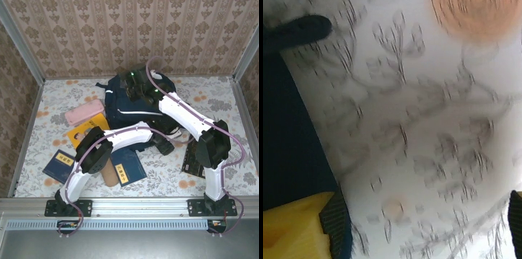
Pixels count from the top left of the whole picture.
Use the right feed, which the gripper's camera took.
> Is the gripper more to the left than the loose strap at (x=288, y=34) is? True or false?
false
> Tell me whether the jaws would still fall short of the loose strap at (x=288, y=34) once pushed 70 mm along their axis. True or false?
false
